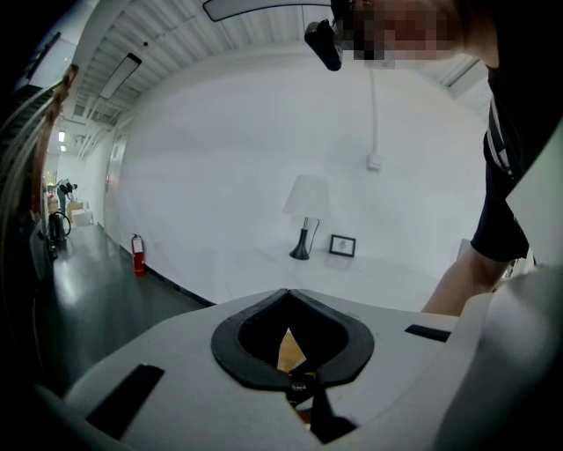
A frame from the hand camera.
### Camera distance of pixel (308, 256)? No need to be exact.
About 0.62m.

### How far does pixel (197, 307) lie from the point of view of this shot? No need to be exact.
About 0.95m.

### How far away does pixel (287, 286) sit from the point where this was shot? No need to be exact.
About 0.37m.

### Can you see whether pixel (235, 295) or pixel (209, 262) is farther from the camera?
Pixel (209, 262).

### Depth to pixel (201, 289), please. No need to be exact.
About 0.97m.

